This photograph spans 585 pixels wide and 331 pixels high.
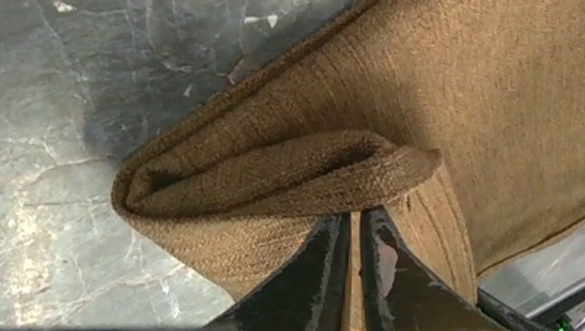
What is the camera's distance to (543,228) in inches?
13.08

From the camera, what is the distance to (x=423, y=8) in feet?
0.517

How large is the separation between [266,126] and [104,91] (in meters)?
0.042

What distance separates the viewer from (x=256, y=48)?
15.1 centimetres

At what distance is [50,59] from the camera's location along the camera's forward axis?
125 millimetres

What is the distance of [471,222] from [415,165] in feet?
0.449

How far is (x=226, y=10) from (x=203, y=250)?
0.195 feet

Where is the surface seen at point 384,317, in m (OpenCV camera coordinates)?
(0.012, 0.019, 0.079)

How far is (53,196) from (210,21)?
54mm

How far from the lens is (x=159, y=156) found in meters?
0.153

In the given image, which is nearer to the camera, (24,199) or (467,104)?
(24,199)

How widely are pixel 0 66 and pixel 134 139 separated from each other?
0.119 ft

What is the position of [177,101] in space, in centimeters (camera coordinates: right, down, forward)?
(-2.6, -1.5, 14.9)

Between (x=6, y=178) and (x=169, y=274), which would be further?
(x=169, y=274)

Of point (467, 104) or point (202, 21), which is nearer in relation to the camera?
point (202, 21)

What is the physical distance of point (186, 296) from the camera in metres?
0.208

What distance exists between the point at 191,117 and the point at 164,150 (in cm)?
1.0

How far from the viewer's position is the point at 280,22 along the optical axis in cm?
14.9

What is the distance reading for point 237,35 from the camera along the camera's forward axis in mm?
145

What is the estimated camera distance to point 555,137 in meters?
0.258

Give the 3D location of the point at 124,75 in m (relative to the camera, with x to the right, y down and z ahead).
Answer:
(-0.035, -0.019, 0.137)

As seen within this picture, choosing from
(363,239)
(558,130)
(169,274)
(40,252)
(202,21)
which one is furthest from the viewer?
(558,130)

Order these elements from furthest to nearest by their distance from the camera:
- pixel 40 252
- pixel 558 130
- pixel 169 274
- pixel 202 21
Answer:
1. pixel 558 130
2. pixel 169 274
3. pixel 40 252
4. pixel 202 21
